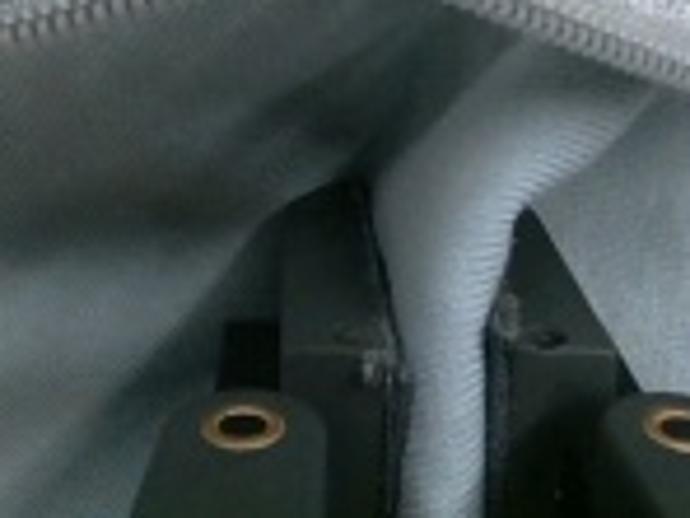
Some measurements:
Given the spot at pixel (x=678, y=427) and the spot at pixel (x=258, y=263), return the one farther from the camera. the spot at pixel (x=258, y=263)
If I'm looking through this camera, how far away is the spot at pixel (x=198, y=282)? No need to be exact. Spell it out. eleven centimetres
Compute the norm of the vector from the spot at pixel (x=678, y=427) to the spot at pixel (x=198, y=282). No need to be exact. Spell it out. five centimetres
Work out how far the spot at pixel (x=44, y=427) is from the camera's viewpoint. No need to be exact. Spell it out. eleven centimetres
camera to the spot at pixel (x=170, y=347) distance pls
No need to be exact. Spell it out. eleven centimetres
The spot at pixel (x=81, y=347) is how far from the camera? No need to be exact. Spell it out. eleven centimetres
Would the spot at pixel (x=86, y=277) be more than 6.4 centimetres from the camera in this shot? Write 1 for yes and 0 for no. 1
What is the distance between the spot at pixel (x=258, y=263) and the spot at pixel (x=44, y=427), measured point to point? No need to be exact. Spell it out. three centimetres
